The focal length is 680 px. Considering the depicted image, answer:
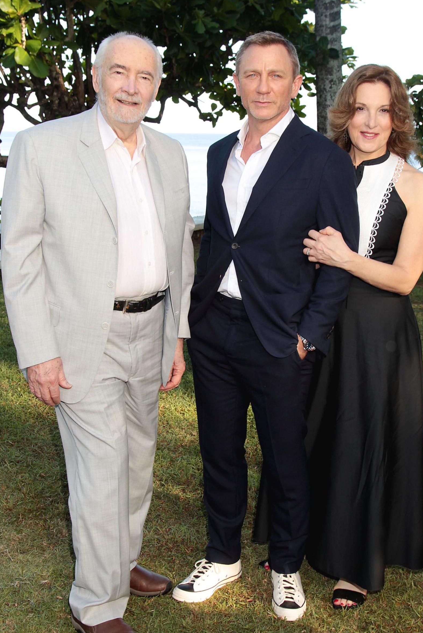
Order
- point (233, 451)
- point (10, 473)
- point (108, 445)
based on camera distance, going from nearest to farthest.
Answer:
point (108, 445), point (233, 451), point (10, 473)

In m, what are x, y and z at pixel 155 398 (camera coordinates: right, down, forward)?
(-0.25, 0.36, 2.98)

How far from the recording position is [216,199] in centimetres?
291

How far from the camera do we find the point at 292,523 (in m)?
2.96

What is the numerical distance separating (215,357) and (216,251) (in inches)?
18.2

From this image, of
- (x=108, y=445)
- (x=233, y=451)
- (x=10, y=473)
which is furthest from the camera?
(x=10, y=473)

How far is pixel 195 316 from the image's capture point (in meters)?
2.99

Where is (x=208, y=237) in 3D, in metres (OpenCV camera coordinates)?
(-0.01, -0.36, 3.11)

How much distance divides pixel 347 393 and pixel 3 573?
1.84 m

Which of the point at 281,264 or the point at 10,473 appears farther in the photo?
the point at 10,473

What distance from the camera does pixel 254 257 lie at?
2774 mm

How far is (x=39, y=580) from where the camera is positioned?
10.5 feet

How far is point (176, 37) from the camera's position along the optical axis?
23.3 ft

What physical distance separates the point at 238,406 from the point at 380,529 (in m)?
0.82

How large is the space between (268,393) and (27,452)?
7.64 ft

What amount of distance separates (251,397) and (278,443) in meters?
0.22

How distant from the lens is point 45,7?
667cm

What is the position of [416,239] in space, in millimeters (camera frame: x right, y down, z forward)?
(862, -323, 2847)

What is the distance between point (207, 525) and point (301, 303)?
1386mm

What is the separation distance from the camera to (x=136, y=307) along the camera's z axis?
2.74m

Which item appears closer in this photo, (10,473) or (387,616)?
(387,616)

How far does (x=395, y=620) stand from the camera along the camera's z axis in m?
2.92
